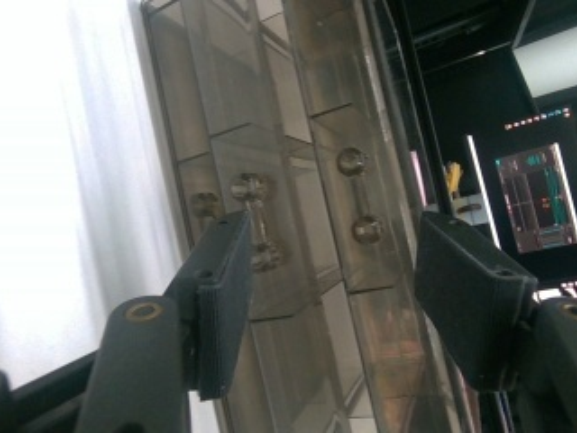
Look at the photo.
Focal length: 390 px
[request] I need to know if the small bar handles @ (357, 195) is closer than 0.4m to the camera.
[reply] yes
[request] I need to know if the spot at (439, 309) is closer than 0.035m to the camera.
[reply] no
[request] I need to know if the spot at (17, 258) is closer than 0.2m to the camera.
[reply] yes
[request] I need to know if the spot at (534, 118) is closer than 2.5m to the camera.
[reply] yes
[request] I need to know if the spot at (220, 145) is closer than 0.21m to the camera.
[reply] yes
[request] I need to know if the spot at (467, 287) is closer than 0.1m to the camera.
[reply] yes
